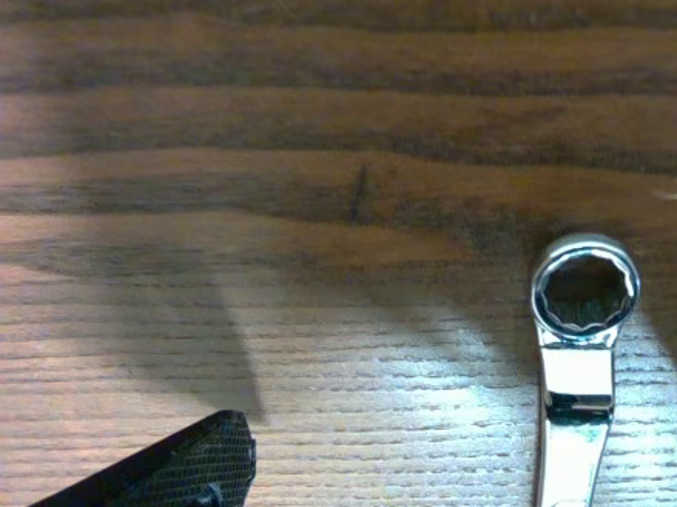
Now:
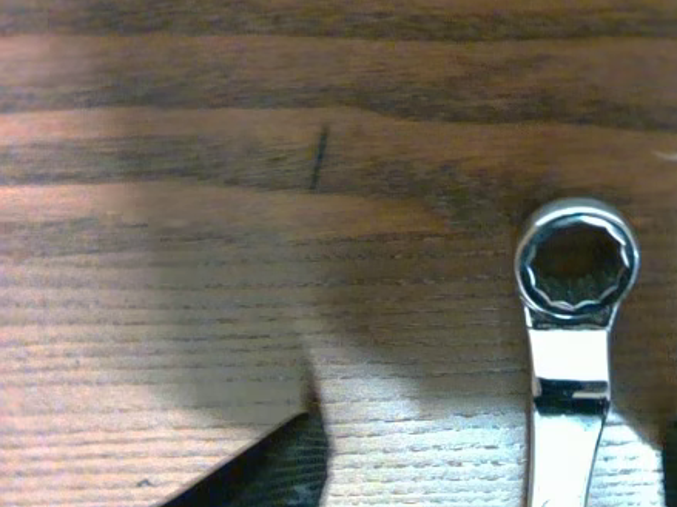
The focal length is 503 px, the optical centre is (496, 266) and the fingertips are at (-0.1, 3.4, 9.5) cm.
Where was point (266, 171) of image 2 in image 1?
[311, 205]
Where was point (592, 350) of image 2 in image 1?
[598, 367]
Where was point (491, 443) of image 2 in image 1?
[503, 450]
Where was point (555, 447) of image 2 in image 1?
[562, 455]
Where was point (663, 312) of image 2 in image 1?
[664, 333]
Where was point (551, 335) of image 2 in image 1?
[561, 353]
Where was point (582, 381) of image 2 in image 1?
[588, 395]
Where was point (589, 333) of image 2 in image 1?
[595, 352]
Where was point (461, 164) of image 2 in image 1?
[484, 200]
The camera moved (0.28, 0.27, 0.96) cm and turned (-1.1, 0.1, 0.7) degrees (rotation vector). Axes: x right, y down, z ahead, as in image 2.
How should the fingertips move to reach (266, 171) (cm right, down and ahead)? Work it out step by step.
In image 1: (311, 205)
Lens distortion: small
With the camera's turn undone = (311, 205) rotated by (1.1, -0.1, -0.7) degrees = (309, 197)
Parallax in x = 309 - 266 = 43 px
Pixels from centre = 309 - 496 = -187 px
Depth = (focal length × move right - pixels from centre × move ahead) / parallax = (503 × 0.28 - (-187) × 0.96) / 43 = (140.84 - (-179.52)) / 43 = 320.36 / 43 = 7.5 cm
Right of the camera = (x - centre x) × depth / focal length = (266 - 496) × 7.5 / 503 = -3.4 cm
Down from the camera = (y - centre y) × depth / focal length = (171 - 266) × 7.5 / 503 = -1.4 cm
Offset = (right, down, depth) - fingertips = (-3.4, -1.4, 7.5) - (-0.1, 3.4, 9.5) = (-3.3, -4.8, -2.0) cm
Would closing now pinch that exact spot? no
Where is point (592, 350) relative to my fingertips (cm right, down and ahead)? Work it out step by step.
In image 1: (598, 367)
Lens distortion: small
With the camera's turn undone = (598, 367) rotated by (1.1, -0.1, -0.7) degrees = (598, 356)
Parallax in x = 598 - 592 = 6 px, too small to triangulate
Estimated depth ≈ 7.9 cm
Right of the camera = (x - centre x) × depth / focal length = (592 - 496) × 7.9 / 503 = 1.5 cm
Down from the camera = (y - centre y) × depth / focal length = (350 - 266) × 7.9 / 503 = 1.3 cm
Offset = (right, down, depth) - fingertips = (1.5, 1.3, 7.9) - (-0.1, 3.4, 9.5) = (1.6, -2.1, -1.6) cm
Would closing now pinch that exact spot? no
